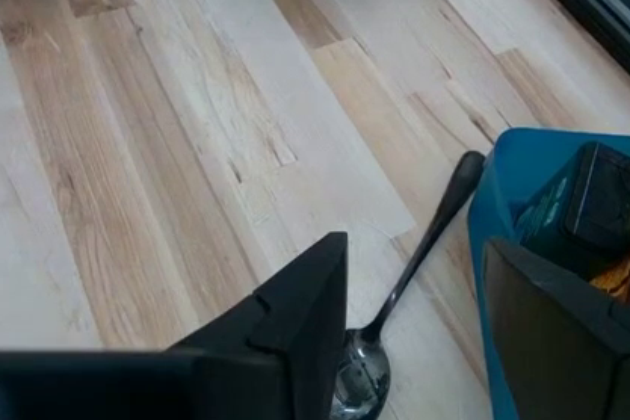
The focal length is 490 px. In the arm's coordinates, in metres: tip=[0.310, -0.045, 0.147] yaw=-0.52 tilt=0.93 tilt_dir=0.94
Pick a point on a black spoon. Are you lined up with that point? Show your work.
Black spoon: pixel (363, 381)
Going straight down, the gripper lands at: (349, 371)
Offset right in the picture ~ 0.007 m
Offset up in the picture ~ -0.004 m
Picture right, in the arm's axes = (cos(yaw), sin(yaw)) = (cos(-0.52), sin(-0.52)) = (0.868, -0.497)
Picture up, in the arm's axes = (-sin(yaw), cos(yaw)) = (0.497, 0.868)
Move = offset right * picture right + offset up * picture up = 0.007 * (0.868, -0.497) + (-0.004) * (0.497, 0.868) = (0.004, -0.007) m
Target = tip + move = (0.310, -0.045) + (0.004, -0.007) = (0.314, -0.052) m
Distance to move = sqrt(0.004**2 + (-0.007)**2) = 0.008 m
Lined up (within 0.02 m)? 0.008 < 0.02, so yes
